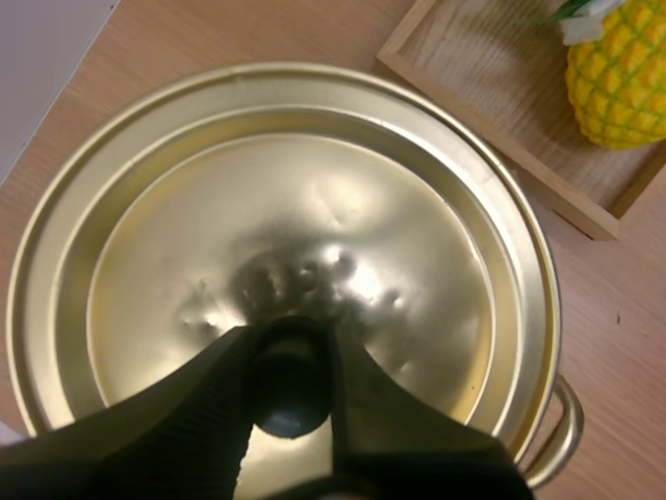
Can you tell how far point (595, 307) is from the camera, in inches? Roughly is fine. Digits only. 9
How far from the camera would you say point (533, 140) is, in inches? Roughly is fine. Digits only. 9
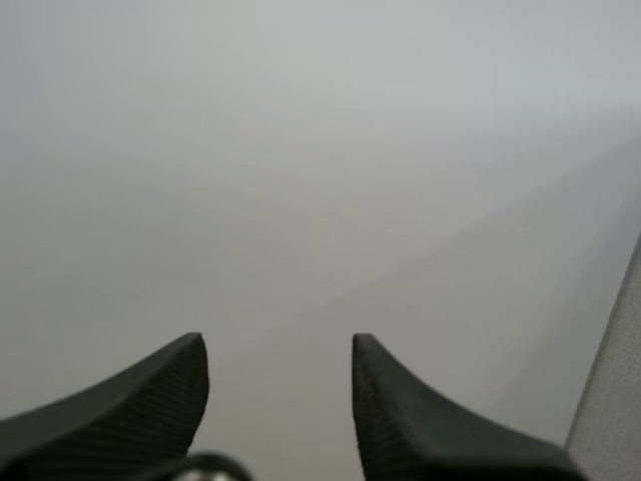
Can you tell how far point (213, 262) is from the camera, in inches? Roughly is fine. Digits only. 14
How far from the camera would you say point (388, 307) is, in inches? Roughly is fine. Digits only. 16
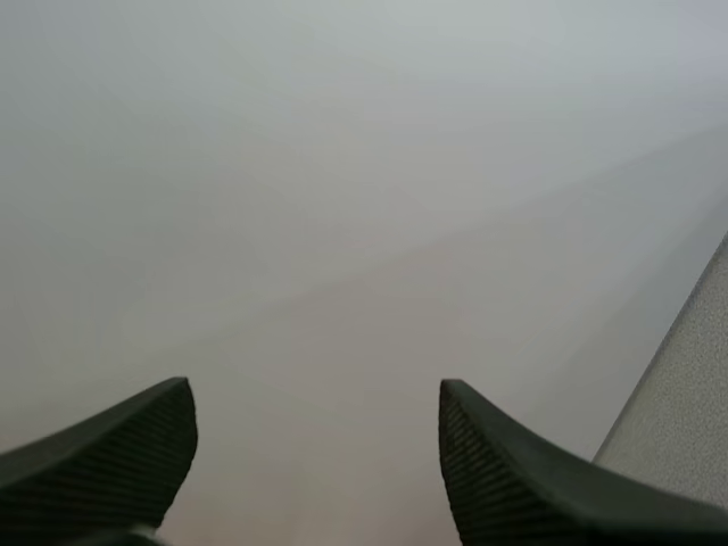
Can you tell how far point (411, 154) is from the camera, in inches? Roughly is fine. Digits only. 14
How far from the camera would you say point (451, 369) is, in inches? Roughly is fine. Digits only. 17
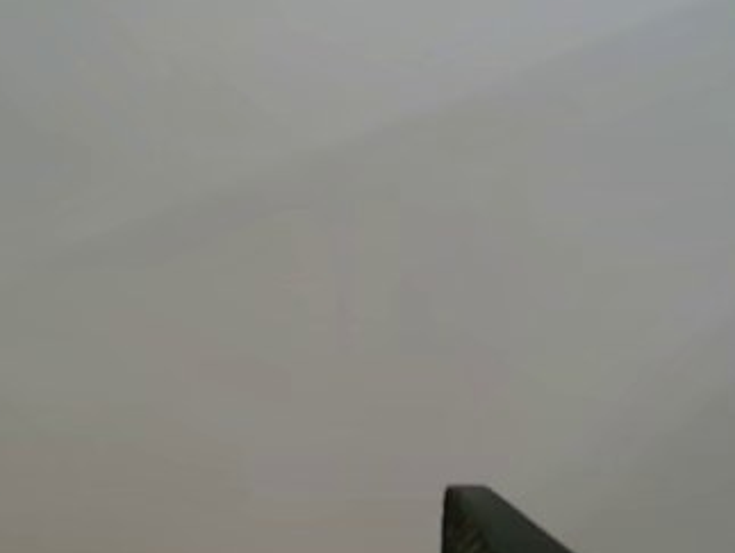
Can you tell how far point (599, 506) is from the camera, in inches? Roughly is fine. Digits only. 20
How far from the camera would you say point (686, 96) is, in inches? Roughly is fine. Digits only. 15
